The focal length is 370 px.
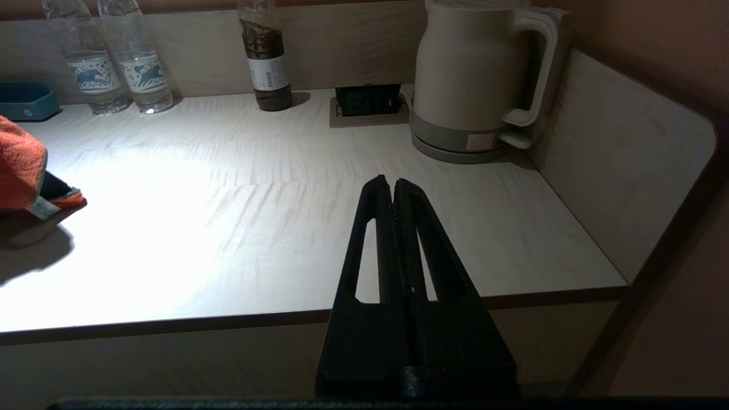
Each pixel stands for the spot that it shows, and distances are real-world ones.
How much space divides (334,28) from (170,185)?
1.298 ft

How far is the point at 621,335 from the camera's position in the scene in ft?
1.206

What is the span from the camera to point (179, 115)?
25.84 inches

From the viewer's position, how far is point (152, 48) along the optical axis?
24.97 inches

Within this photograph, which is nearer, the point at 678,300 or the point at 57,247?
the point at 678,300

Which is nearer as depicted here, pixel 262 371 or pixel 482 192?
pixel 262 371

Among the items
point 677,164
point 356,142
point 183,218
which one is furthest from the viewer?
point 356,142

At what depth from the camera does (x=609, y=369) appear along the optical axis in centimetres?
39.1

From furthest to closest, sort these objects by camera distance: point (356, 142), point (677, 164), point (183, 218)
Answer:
1. point (356, 142)
2. point (183, 218)
3. point (677, 164)

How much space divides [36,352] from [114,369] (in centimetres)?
6.4

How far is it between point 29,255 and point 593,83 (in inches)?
23.66

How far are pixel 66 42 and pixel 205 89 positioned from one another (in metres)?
0.216

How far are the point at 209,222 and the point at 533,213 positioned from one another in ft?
1.207

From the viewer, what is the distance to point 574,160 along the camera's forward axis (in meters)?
0.399

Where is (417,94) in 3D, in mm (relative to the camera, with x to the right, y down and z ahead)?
(69, -153, 501)

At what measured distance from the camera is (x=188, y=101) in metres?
0.708

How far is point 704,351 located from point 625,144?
17.5 cm

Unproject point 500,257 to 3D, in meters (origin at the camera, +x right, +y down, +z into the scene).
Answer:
(0.134, 0.050, 0.368)

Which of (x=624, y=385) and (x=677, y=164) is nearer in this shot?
(x=677, y=164)

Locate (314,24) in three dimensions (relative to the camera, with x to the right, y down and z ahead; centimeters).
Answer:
(-9.4, -32.5, 65.5)

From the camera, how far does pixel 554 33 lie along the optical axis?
0.368 m

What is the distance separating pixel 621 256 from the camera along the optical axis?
34.7 cm

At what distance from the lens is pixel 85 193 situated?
473 mm
